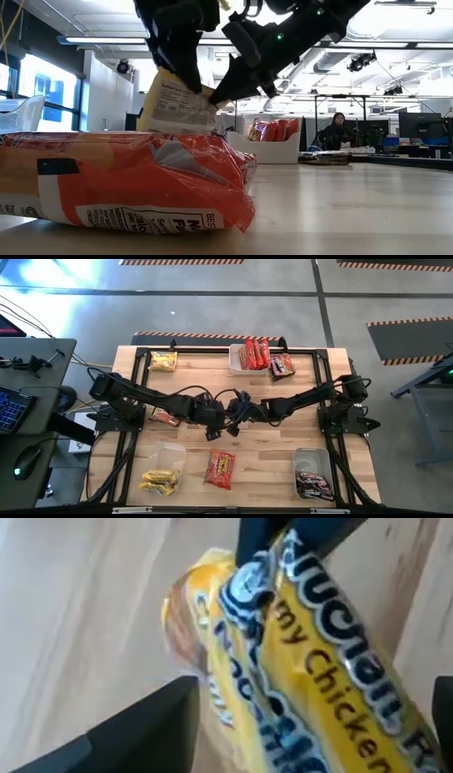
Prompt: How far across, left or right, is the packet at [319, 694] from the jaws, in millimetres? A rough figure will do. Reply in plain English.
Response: It's 2 millimetres to the left.

